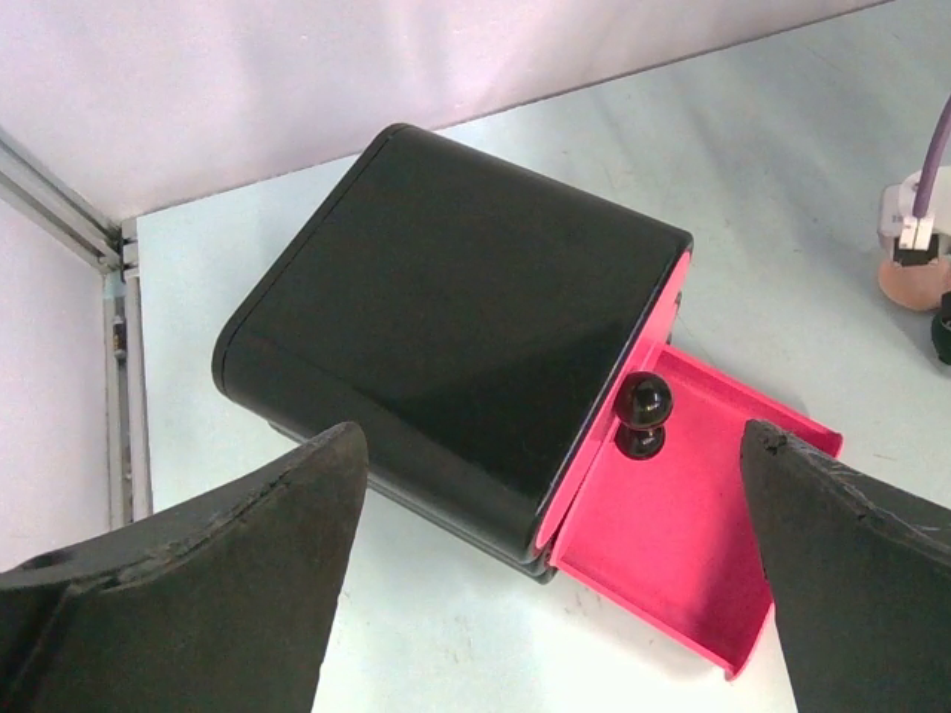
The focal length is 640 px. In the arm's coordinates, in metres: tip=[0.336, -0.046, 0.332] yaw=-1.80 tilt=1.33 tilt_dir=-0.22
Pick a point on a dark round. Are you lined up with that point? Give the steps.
Dark round: pixel (645, 397)
Spot straight below the gripper: (586, 581)
Error right in the picture ≈ 0.036 m
Error up in the picture ≈ 0.074 m
Picture right, in the arm's axes = (cos(yaw), sin(yaw)) = (cos(-1.80), sin(-1.80)) = (-0.227, -0.974)
Picture up, in the arm's axes = (-sin(yaw), cos(yaw)) = (0.974, -0.227)
Move = error right × picture right + error up × picture up = 0.036 × (-0.227, -0.974) + 0.074 × (0.974, -0.227) = (0.064, -0.052) m
Goal = tip + move = (0.336, -0.046) + (0.064, -0.052) = (0.400, -0.098) m
Length of the move = √(0.064² + (-0.052)²) = 0.082 m
Lined up (within 0.02 m)? 0.082 ≥ 0.02, so no
